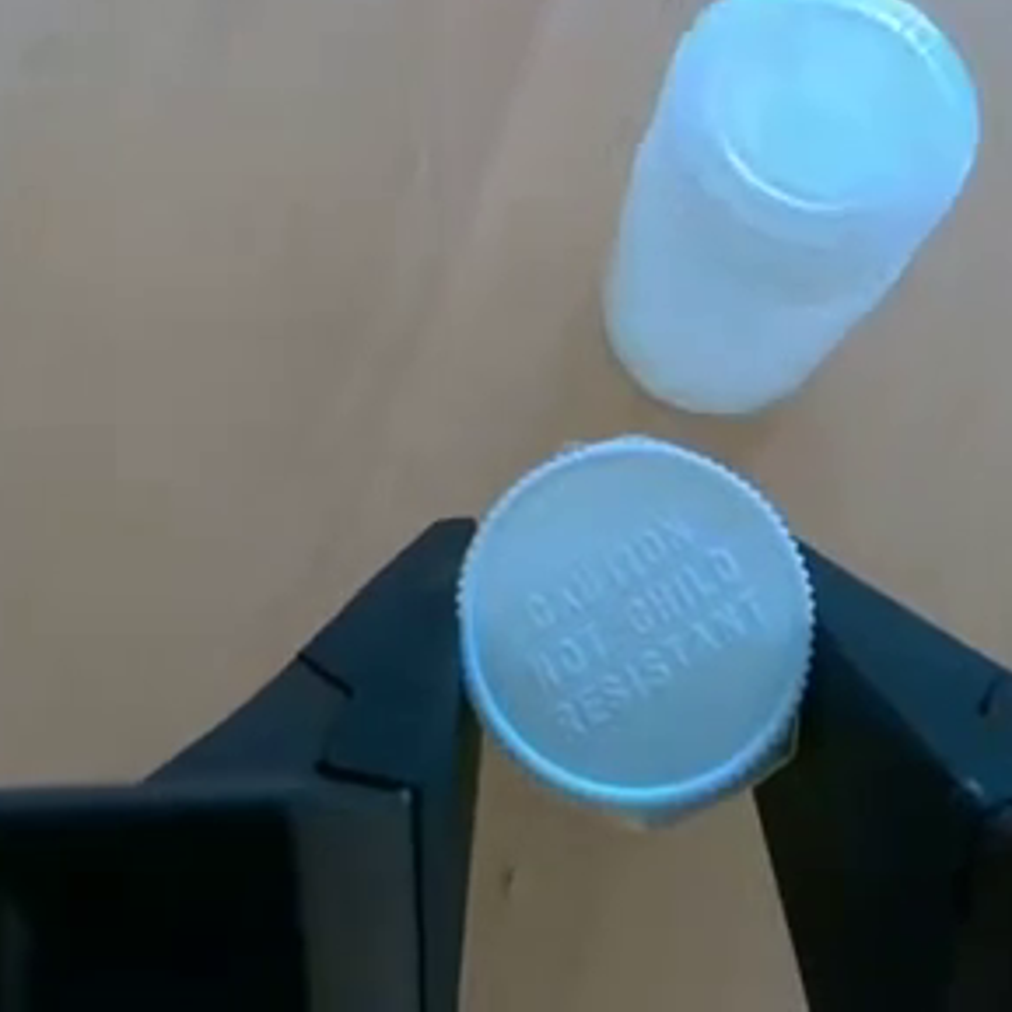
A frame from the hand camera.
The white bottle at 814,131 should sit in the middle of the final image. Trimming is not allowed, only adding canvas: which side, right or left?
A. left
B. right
B. right
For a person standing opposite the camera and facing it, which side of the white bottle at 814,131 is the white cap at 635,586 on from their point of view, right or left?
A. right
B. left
A. right
